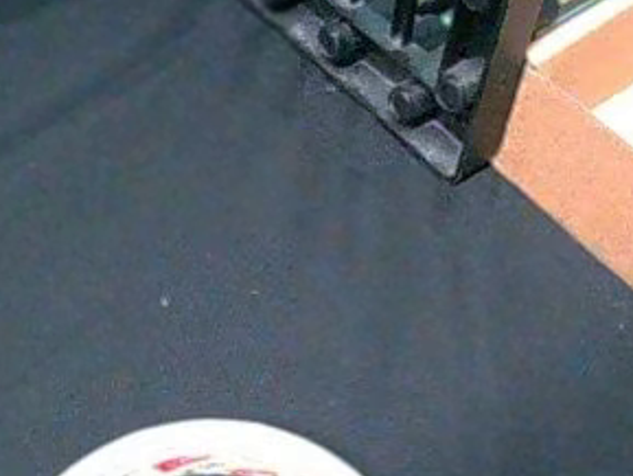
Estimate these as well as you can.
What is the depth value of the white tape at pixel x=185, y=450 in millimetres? 187
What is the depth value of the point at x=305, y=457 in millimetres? 186
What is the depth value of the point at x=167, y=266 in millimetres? 226
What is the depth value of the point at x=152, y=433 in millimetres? 188
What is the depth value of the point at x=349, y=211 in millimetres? 240
